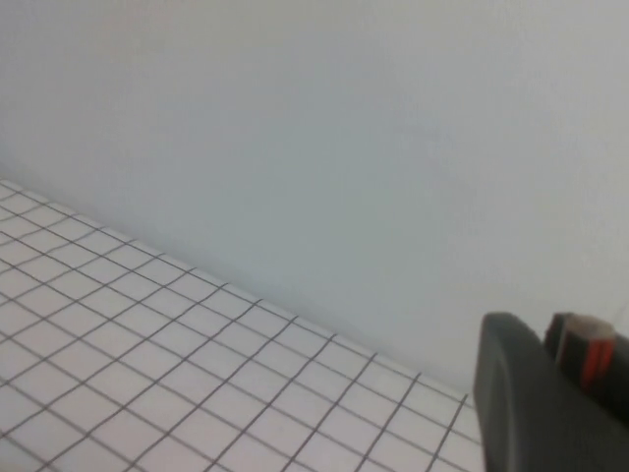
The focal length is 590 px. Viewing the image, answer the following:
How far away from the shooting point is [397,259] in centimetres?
58.9

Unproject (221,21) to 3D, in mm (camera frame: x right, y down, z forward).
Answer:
(-81, -214, 575)

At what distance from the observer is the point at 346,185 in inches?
22.88

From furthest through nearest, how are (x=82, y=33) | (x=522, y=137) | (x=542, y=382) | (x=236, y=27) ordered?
1. (x=82, y=33)
2. (x=236, y=27)
3. (x=522, y=137)
4. (x=542, y=382)

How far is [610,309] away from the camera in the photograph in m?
0.505

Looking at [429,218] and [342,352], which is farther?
[342,352]

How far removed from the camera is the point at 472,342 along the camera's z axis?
23.08 inches

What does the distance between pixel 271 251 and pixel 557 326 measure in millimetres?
567

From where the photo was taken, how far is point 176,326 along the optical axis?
0.641 m

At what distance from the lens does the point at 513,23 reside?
1.483 ft

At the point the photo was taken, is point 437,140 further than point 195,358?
No

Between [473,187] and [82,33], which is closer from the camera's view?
[473,187]

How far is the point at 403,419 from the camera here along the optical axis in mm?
562

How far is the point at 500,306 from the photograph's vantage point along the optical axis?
0.554 m

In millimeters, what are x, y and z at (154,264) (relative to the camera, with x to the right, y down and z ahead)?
(-190, 27, 746)

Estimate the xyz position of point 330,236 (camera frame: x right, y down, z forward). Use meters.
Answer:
(0.025, -0.006, 0.617)

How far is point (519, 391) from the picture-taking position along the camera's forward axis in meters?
0.071

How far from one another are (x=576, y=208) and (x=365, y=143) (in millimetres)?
189

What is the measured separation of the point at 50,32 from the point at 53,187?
0.690ft

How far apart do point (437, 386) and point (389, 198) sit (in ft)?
0.665

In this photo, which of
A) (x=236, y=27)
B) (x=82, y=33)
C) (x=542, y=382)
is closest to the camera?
(x=542, y=382)

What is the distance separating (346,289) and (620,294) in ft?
0.849

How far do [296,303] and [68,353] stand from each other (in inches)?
9.61
